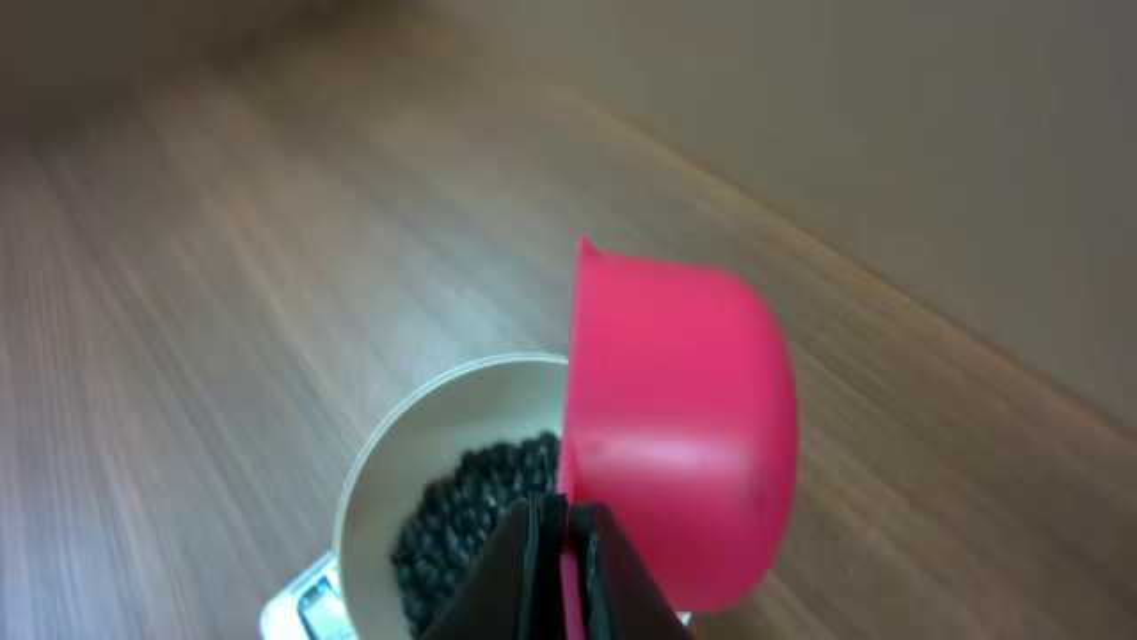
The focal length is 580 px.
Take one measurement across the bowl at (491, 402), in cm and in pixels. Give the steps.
Real span ≈ 14.0 cm
Edge pixels: (343, 599), (524, 355)
Apparent span = sqrt((524 - 343)^2 + (599 - 355)^2) = 304 px
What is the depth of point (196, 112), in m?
0.66
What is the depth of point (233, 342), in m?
0.46
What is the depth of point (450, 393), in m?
0.31
